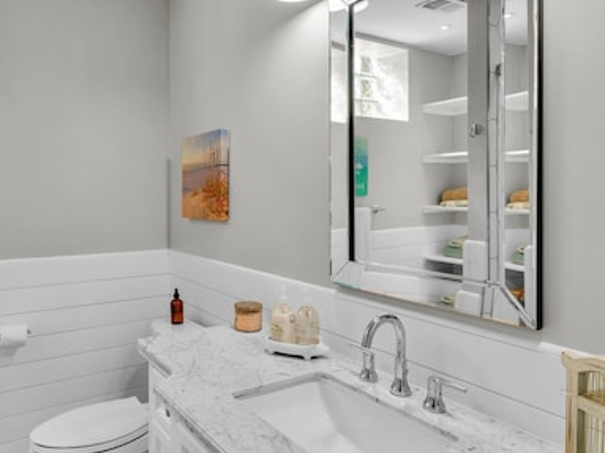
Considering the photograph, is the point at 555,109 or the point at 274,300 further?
the point at 274,300

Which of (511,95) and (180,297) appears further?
(180,297)

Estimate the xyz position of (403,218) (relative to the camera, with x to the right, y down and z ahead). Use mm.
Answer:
(285, -24, 1441)

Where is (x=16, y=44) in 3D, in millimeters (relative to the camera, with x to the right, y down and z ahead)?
(-1380, -877, 2176)

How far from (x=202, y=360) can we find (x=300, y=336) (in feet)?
1.05

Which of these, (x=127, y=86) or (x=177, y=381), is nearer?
(x=177, y=381)

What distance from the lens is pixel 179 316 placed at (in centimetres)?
240

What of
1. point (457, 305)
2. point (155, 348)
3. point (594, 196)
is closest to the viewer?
point (594, 196)

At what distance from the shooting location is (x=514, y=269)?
1.17m

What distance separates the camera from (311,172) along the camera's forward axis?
1725 millimetres

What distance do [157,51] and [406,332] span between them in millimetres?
2074

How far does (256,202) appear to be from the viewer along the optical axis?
1995 millimetres

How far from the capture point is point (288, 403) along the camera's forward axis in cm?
136

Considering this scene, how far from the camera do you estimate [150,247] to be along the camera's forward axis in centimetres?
264

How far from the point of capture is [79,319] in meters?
2.40

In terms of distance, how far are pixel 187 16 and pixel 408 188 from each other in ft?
5.59

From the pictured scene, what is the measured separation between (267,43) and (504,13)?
974 mm

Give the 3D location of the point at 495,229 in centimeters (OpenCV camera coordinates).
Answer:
(45, 1, 121)

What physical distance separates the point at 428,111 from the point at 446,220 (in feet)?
1.00

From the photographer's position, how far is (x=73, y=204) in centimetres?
238

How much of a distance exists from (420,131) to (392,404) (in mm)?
728

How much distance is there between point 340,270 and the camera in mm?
1602

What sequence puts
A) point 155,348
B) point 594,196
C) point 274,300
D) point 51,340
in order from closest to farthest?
point 594,196, point 155,348, point 274,300, point 51,340
